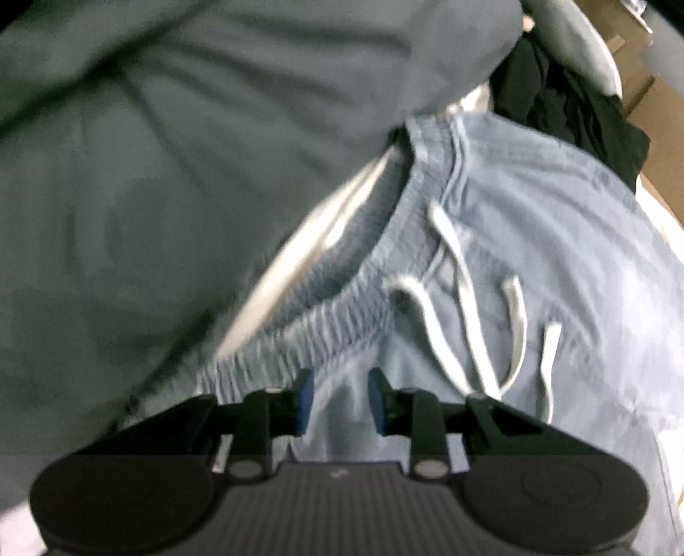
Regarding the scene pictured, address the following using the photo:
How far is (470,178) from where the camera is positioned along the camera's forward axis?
22.9 cm

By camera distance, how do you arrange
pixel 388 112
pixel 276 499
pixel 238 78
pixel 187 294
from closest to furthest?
pixel 276 499 < pixel 238 78 < pixel 187 294 < pixel 388 112

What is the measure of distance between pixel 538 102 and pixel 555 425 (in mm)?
298

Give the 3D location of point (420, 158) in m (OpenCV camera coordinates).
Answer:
(0.054, -0.101, 0.210)

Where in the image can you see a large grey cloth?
[172,192]

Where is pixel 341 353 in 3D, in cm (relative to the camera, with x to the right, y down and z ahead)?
(-0.2, 3.0, 18.1)

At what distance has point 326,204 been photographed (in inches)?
9.46

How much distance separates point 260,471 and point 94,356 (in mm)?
114

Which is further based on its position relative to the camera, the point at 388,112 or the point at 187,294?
the point at 388,112

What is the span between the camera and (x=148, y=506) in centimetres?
4.2

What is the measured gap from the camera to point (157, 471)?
0.052 metres

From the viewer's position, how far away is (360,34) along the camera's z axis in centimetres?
14.0

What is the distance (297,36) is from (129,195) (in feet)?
0.357

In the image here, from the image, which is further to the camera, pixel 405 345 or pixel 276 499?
pixel 405 345

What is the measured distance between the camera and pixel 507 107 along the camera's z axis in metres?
0.236

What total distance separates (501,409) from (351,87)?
0.602 feet

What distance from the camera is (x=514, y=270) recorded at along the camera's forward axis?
7.78 inches

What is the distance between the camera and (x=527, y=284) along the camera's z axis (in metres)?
0.196
